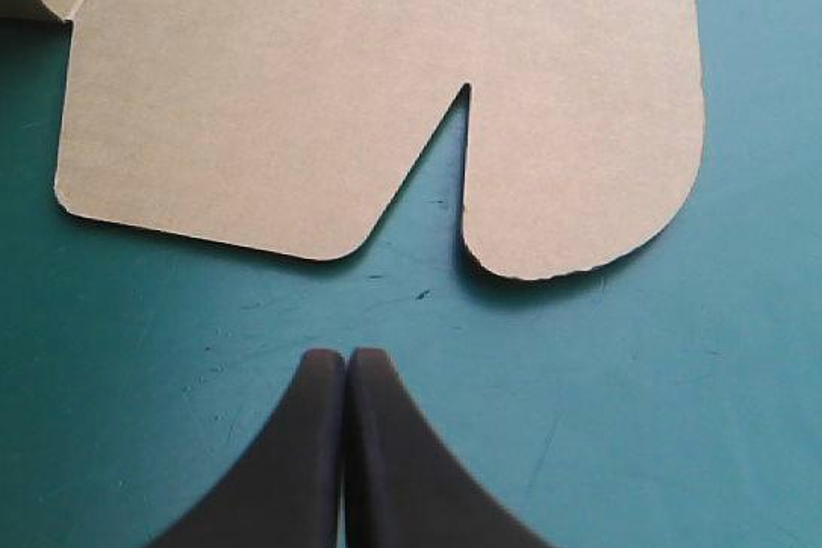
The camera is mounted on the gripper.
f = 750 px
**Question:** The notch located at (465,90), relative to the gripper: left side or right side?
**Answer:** Right, that's it.

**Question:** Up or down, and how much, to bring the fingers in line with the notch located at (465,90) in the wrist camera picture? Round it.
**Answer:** Estimate: 1 cm up.

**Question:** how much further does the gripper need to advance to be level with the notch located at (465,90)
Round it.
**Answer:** Looks like 19 cm.

